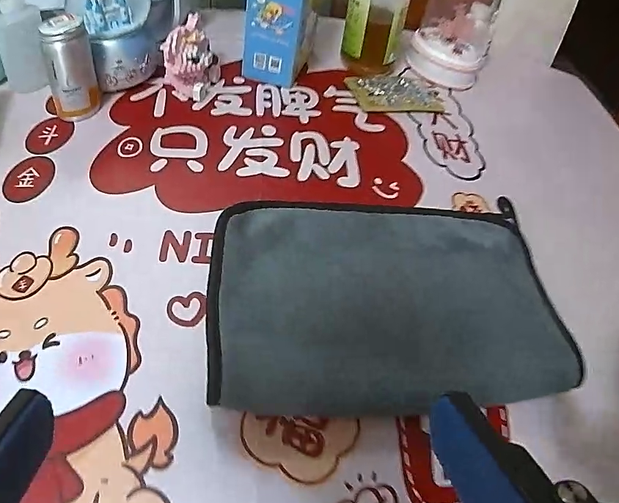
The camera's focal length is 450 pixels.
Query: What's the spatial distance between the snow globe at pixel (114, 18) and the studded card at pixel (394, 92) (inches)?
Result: 13.6
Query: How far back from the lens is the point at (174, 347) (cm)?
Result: 30.6
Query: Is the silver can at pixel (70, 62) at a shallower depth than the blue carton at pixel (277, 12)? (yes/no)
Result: Yes
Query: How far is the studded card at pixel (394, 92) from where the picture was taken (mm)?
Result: 537
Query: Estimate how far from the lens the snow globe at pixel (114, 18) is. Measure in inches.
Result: 16.7
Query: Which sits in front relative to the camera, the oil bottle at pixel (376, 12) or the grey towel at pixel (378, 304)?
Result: grey towel
